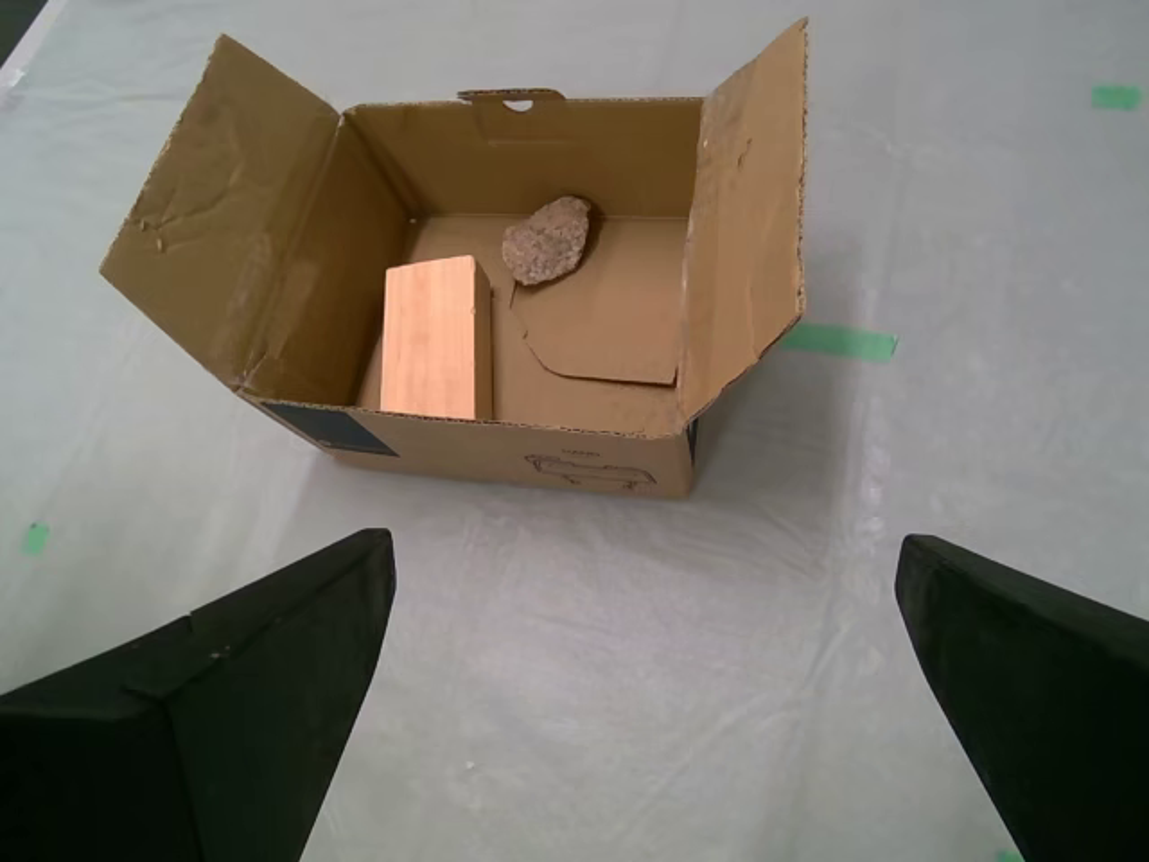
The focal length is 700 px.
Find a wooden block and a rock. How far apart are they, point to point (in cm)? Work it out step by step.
Wooden block: pixel (437, 304), depth ≈ 42.2 cm
Rock: pixel (544, 246), depth ≈ 44.7 cm
Gap in the image plane ≈ 7.6 cm
Depth gap = 44.7 - 42.2 = 2.5 cm
Total distance = sqrt(gap in the image plane^2 + depth gap^2) = sqrt(7.6^2 + 2.5^2) = 8.0 cm
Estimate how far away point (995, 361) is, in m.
0.388
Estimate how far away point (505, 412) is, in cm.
42.9
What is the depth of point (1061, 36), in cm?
46.7
